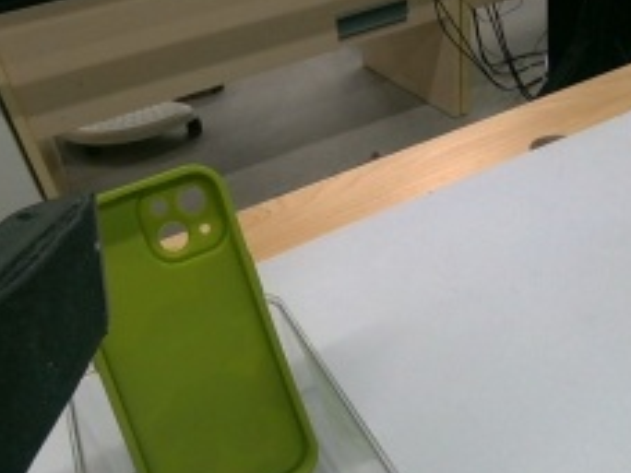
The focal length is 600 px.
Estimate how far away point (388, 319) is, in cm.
36.4
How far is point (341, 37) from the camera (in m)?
1.567
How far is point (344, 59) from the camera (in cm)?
236.7
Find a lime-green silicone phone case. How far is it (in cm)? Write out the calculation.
Location: (192, 363)
Edge pixels: (104, 377), (271, 318)
Size in the image = √((271 − 104)² + (377 − 318)²) = 177 px
True size ≈ 7.6 cm
Depth = focal length × true size ÷ size in the image = 600 × 7.6 ÷ 177 = 25.8 cm
